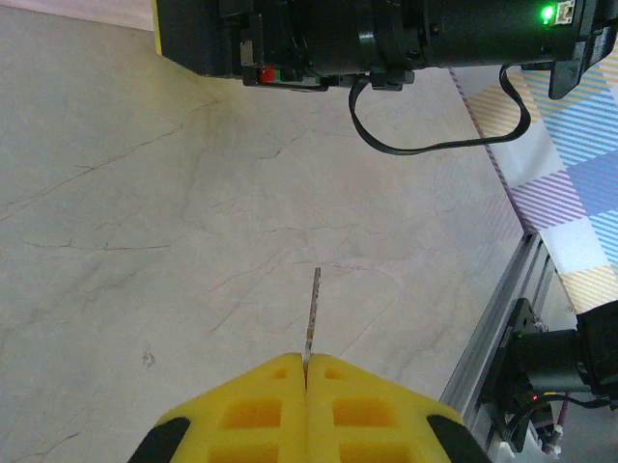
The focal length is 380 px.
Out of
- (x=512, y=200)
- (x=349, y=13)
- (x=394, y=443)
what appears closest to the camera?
(x=394, y=443)

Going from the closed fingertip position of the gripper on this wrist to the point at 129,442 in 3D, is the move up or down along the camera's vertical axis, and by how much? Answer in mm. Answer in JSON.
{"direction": "down", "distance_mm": 52}

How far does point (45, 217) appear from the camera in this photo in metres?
0.160

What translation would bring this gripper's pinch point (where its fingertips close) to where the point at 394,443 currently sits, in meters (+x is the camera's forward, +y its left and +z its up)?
(-0.035, -0.013, 0.003)

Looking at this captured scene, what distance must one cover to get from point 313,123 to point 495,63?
186mm

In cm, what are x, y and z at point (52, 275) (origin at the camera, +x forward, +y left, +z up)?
(15.6, 10.4, -1.8)

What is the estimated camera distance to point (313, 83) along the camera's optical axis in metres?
0.191

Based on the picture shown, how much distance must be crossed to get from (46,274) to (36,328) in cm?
2.2

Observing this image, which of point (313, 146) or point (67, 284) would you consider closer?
point (67, 284)

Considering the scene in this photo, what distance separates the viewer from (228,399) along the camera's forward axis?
7.0 cm

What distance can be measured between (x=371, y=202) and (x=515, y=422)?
256 mm

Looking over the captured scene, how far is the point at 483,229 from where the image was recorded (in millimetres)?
490

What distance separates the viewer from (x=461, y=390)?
33.9cm

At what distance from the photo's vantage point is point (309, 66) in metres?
0.170

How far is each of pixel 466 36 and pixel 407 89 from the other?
0.354m

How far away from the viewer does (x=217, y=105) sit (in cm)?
24.5

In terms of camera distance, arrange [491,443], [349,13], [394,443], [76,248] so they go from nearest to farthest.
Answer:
[394,443] < [349,13] < [76,248] < [491,443]

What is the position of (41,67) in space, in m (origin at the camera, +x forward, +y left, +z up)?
(0.177, 0.124, 0.079)

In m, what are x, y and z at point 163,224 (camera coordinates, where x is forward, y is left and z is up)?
(0.196, 0.072, 0.004)

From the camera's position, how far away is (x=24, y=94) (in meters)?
0.169

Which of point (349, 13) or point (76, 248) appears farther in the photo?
point (76, 248)

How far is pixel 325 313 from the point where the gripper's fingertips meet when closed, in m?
0.164

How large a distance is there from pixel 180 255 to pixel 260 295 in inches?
2.09

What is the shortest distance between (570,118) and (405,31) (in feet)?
1.926

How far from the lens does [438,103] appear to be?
515 millimetres

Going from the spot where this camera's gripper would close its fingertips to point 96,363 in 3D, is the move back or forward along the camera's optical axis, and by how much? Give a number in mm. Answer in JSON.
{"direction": "forward", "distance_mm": 64}
